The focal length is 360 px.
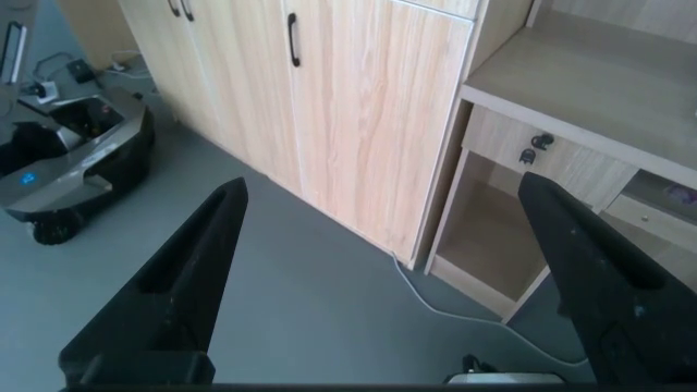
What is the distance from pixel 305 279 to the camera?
42.33 inches

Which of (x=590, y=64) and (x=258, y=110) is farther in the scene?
(x=258, y=110)

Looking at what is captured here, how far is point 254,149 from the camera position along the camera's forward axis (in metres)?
1.18

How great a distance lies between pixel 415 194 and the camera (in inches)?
33.52

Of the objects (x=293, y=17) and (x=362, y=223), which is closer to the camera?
(x=293, y=17)

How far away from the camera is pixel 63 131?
113.1 cm

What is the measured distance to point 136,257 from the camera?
1105 millimetres

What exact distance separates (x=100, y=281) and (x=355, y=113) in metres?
0.90

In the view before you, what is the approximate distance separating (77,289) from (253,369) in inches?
23.08

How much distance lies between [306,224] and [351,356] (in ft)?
1.45

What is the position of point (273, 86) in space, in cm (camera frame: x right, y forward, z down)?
(-18.5, 92.4, -30.1)

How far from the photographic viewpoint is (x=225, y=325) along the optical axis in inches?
38.66

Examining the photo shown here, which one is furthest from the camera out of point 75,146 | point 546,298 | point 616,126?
point 75,146

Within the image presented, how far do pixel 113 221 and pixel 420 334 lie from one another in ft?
3.41

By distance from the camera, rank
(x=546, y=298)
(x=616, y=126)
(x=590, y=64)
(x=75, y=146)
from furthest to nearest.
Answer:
(x=75, y=146), (x=546, y=298), (x=590, y=64), (x=616, y=126)

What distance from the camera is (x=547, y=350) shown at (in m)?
0.94

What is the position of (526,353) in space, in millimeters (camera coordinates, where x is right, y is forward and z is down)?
(476, 938, 393)

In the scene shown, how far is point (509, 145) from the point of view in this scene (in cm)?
64.9

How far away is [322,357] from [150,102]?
1.31 m

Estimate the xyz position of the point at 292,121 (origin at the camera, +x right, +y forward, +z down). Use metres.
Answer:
(-0.143, 0.965, -0.220)

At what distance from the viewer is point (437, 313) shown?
100.9cm

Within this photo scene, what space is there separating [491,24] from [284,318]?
84.9 cm

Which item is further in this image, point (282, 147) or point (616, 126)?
point (282, 147)
